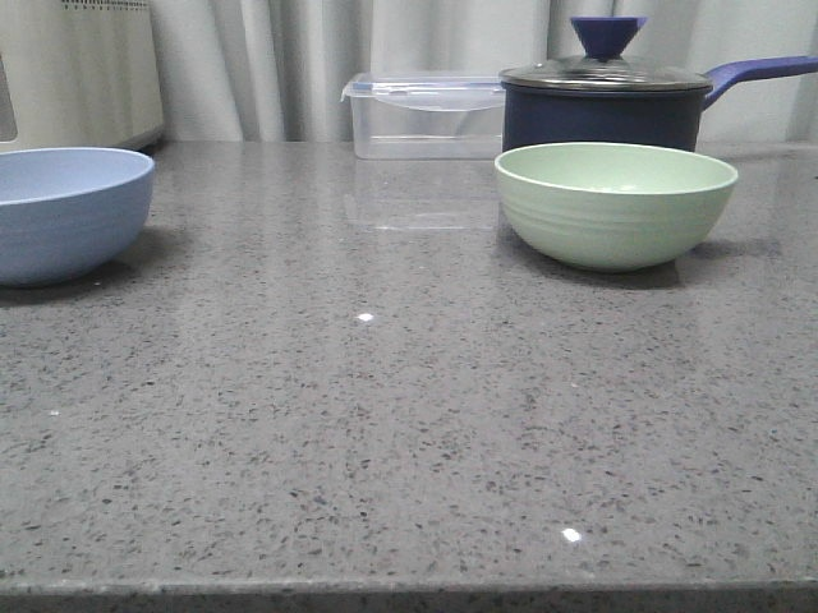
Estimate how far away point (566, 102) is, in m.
0.476
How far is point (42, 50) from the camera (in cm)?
48.3
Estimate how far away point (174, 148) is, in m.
0.750
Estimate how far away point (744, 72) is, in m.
0.573
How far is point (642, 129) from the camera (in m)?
0.474
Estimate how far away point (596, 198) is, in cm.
31.4
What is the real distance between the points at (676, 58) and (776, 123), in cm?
14.1
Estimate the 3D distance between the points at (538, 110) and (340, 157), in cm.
34.7
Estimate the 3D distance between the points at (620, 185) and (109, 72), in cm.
45.0
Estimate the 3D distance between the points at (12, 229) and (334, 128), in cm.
51.5
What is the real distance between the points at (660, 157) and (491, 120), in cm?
37.5
